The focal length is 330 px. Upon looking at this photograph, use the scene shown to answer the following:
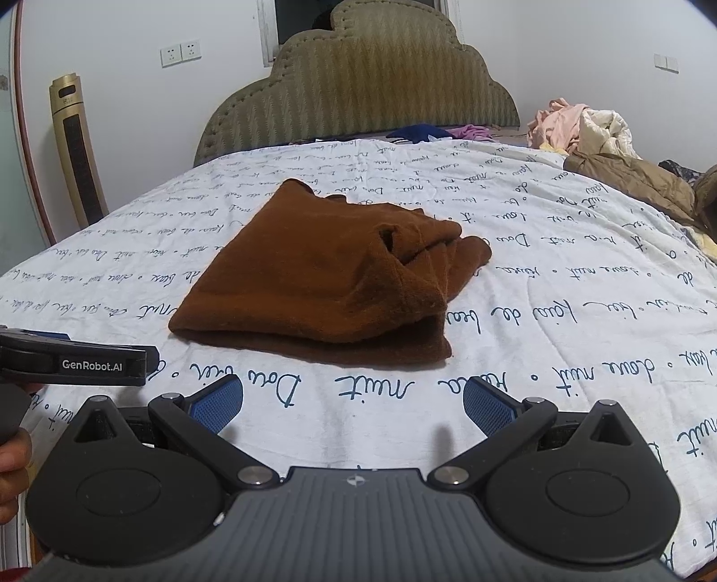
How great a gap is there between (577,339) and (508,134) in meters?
1.845

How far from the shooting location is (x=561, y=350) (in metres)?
0.192

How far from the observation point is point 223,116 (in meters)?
1.144

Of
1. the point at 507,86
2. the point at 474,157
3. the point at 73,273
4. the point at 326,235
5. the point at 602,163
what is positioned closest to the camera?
the point at 326,235

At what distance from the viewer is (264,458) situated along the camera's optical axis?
0.492ft

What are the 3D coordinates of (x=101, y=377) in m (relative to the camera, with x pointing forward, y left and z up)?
(0.128, 0.125, -0.038)

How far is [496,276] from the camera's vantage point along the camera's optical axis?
27.6 cm

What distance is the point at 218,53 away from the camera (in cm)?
102.8

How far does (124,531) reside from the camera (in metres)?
0.034

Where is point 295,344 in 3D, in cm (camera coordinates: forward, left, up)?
(21.6, 3.8, -2.9)

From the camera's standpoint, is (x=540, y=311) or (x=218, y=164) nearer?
(x=540, y=311)

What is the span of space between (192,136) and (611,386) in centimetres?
149.3

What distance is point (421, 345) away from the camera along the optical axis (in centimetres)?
19.1

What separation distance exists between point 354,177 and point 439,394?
49.1cm

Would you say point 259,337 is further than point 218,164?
No

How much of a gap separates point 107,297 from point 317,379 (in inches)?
10.85

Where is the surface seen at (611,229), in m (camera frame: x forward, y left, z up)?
(0.320, -0.323, 0.088)

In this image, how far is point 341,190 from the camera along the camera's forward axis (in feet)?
1.681

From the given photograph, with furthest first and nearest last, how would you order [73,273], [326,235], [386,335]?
1. [73,273]
2. [326,235]
3. [386,335]

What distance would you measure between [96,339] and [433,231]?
0.310m

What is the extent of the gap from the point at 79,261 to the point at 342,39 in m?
1.449

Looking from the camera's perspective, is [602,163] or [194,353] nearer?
[194,353]

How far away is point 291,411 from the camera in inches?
6.89
